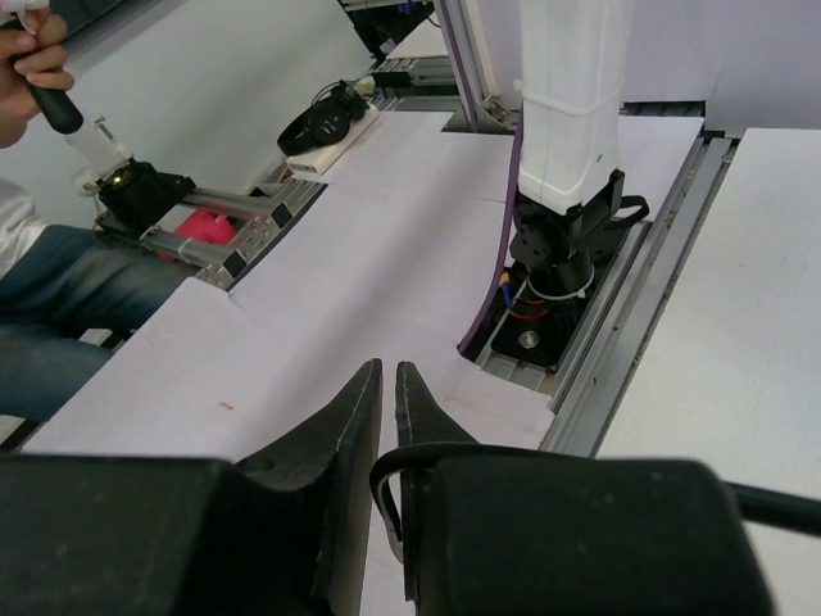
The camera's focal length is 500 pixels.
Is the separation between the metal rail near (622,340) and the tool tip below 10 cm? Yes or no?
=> No
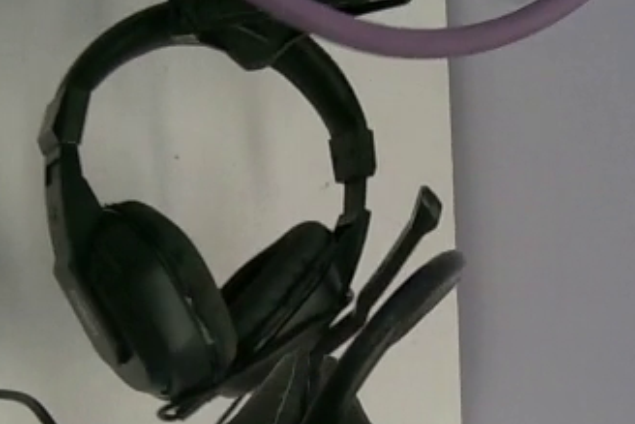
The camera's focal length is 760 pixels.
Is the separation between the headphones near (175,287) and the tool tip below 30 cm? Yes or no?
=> Yes
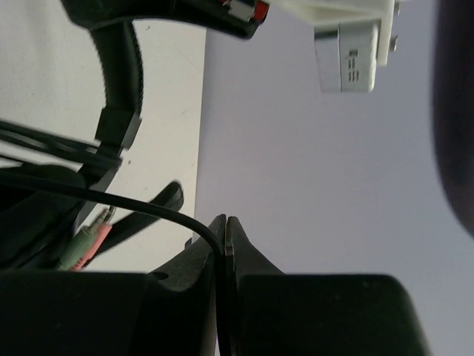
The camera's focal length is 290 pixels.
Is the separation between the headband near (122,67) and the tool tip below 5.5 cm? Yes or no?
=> No
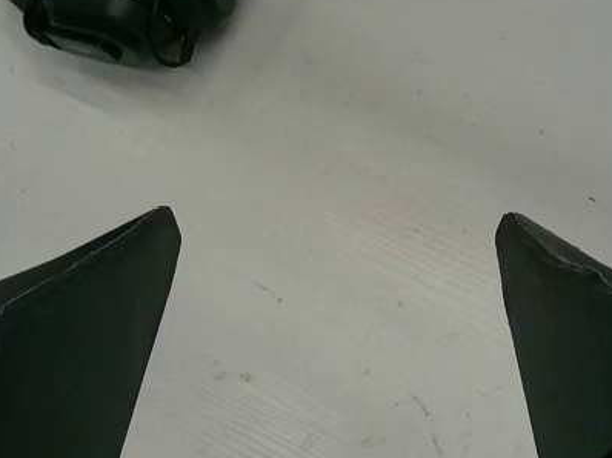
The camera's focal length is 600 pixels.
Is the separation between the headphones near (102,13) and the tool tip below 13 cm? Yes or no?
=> No
